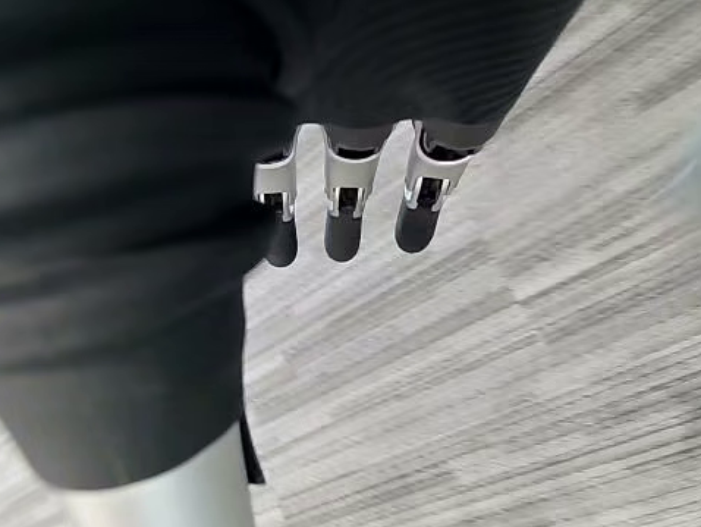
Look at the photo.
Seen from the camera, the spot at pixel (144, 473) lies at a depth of 60 millimetres.
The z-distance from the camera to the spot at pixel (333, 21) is 65 millimetres.
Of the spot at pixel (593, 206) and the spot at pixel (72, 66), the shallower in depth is the spot at pixel (72, 66).
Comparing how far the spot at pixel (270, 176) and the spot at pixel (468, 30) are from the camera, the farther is the spot at pixel (270, 176).
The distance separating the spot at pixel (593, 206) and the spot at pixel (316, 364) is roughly 461 millimetres.
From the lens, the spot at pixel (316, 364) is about 746 millimetres away.
